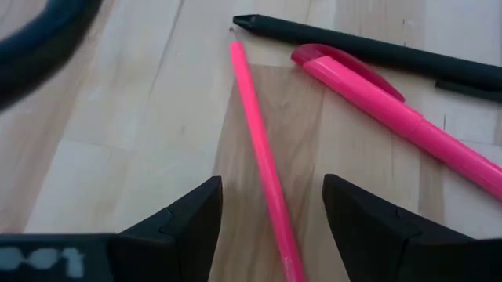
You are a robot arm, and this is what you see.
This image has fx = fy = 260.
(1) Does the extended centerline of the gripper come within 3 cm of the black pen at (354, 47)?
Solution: no
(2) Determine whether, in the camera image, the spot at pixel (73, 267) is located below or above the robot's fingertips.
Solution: The spot at pixel (73, 267) appears below the robot's fingertips in the camera image.
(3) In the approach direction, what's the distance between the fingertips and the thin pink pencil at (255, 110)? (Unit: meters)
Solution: Depth-wise, along the approach, the thin pink pencil at (255, 110) lies in front of the fingers by 0.022 m.
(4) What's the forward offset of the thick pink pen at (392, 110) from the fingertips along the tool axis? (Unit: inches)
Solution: The along-axis distance from the fingertips to the thick pink pen at (392, 110) works out to 0.4 in.
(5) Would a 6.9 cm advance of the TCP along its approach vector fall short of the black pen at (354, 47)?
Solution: no
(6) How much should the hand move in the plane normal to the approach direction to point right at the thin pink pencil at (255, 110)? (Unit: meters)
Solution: The alignment correction needed for the thin pink pencil at (255, 110) in the gripper's frame is 0.009 m to the left and 0.029 m up.
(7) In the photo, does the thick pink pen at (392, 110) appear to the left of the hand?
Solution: no
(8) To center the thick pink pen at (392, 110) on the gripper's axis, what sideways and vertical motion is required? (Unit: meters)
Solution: The in-plane displacement from the gripper axis to the thick pink pen at (392, 110) amounts to 0.049 m to the right and 0.032 m up.
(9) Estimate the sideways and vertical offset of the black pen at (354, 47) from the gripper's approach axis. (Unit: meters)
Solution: To center the black pen at (354, 47) on the tool axis, the gripper moves 0.038 m to the right and 0.057 m up.
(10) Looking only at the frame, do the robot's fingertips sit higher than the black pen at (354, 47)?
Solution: No.
